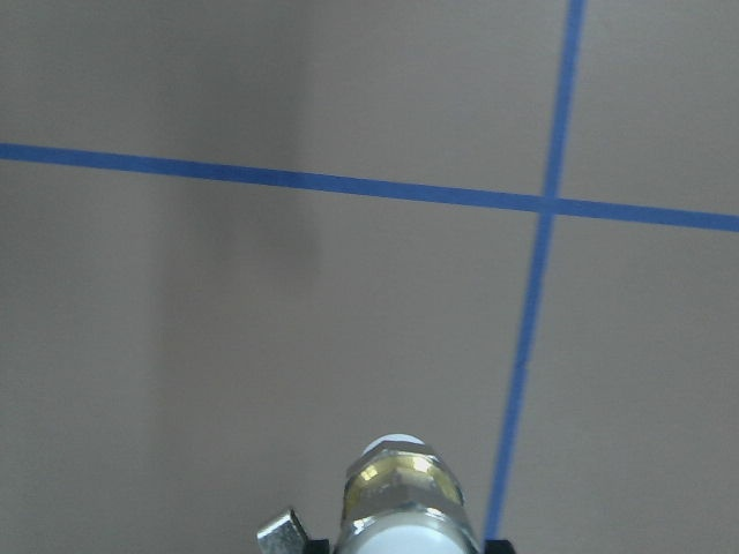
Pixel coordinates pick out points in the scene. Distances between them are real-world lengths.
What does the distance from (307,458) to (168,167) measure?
0.693 feet

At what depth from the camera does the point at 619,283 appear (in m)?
0.341

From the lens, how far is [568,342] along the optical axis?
0.347 meters

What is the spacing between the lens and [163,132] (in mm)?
333

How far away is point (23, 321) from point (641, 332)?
40.4 centimetres

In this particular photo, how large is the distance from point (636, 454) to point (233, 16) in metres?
0.380

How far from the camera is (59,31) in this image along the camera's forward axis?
0.326 m

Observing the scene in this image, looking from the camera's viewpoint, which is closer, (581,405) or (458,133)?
(458,133)

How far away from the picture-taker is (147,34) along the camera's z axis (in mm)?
325

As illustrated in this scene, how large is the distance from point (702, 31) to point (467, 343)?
235mm

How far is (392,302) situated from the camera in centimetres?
34.6

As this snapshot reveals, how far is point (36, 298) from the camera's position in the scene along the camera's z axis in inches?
13.81

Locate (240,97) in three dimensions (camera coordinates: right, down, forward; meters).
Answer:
(-0.079, -0.112, 0.329)

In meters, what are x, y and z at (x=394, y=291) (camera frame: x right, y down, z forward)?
(0.016, 0.008, 0.345)

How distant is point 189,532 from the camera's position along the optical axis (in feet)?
1.226

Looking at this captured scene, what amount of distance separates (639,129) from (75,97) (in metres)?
0.348

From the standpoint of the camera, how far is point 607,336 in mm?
345

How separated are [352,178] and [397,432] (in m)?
0.169

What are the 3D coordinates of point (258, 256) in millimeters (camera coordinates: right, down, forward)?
(-71, -14, 344)

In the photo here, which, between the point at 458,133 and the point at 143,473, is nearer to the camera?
the point at 458,133
